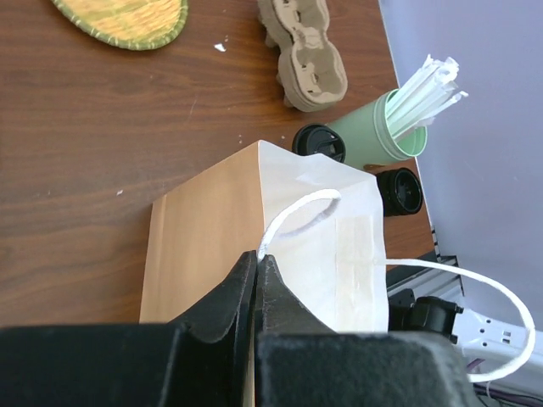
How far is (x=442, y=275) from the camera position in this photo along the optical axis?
2.510 feet

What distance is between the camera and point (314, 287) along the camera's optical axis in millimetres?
252

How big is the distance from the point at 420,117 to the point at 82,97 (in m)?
0.478

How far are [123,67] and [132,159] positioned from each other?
12.5 cm

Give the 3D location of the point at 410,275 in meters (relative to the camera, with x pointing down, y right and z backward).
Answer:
(0.148, 0.286, -0.707)

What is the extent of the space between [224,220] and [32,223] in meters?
0.261

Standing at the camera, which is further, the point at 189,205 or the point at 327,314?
the point at 189,205

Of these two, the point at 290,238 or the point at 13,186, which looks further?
the point at 13,186

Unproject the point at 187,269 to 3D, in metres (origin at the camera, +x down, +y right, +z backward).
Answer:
(0.052, -0.074, -0.272)

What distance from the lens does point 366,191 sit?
268mm

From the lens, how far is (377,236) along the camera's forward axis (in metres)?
0.268

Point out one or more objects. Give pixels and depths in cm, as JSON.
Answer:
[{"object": "cardboard cup carrier", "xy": [305, 51], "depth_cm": 52.9}, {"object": "pale-green cup", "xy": [373, 136], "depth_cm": 49.7}]

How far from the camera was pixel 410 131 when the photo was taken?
0.535m

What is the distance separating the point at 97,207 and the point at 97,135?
9.0cm

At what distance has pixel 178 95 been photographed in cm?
47.1

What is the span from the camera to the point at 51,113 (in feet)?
1.246

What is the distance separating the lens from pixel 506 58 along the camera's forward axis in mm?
656
